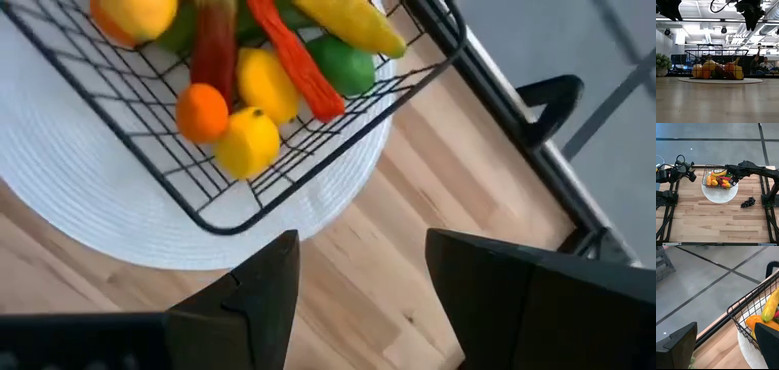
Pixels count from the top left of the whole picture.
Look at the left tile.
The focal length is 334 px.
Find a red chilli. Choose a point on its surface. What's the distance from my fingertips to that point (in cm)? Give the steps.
Where the fingertips would meet: pixel (367, 243), depth ≈ 10.9 cm
Red chilli: pixel (292, 56), depth ≈ 27.3 cm
Ahead = object depth - fingertip depth = 27.3 - 10.9 = 16.4 cm
Right of the fingertips ≈ -4.5 cm
Down from the fingertips ≈ -12.6 cm
Distance = sqrt(ahead^2 + right^2 + down^2) = sqrt(16.4^2 + (-4.5)^2 + (-12.6)^2) = 21.2 cm
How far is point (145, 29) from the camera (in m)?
0.234
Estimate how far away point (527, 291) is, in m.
0.062
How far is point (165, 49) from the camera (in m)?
0.290
